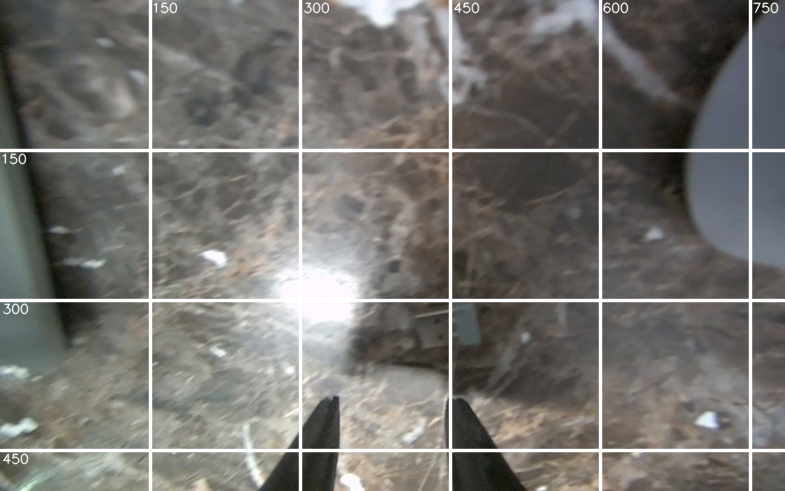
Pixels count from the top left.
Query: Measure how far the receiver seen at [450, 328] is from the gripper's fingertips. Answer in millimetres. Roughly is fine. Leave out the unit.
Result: 33
